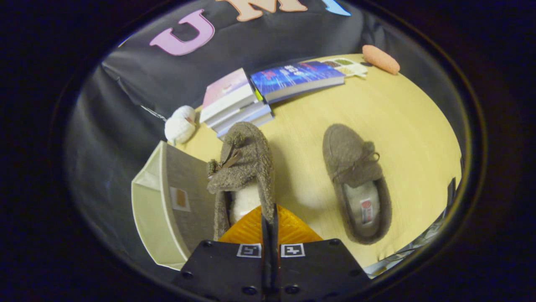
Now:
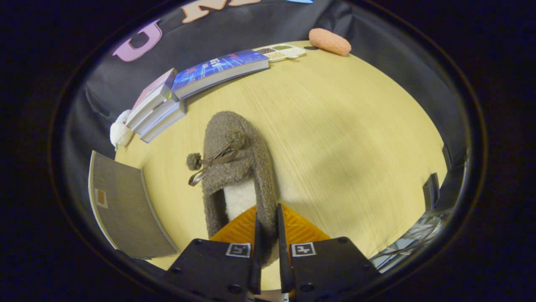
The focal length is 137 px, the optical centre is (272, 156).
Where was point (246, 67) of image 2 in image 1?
[328, 80]
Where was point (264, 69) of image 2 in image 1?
[340, 84]
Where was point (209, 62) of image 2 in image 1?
[285, 68]
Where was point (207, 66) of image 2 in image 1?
[288, 73]
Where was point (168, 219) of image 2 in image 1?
hidden
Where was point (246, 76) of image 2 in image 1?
[328, 89]
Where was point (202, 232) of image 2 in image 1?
hidden
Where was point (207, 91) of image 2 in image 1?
[291, 98]
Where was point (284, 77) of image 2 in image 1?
[361, 94]
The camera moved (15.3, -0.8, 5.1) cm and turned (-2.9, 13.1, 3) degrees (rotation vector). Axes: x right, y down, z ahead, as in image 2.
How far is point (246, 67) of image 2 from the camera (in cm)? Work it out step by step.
Match in image 1: (328, 80)
Lens distortion: too large to triangulate
Estimated depth ≈ 29.7 cm
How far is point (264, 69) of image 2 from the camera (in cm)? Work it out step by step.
Match in image 1: (340, 84)
Lens distortion: too large to triangulate
Estimated depth ≈ 32.3 cm
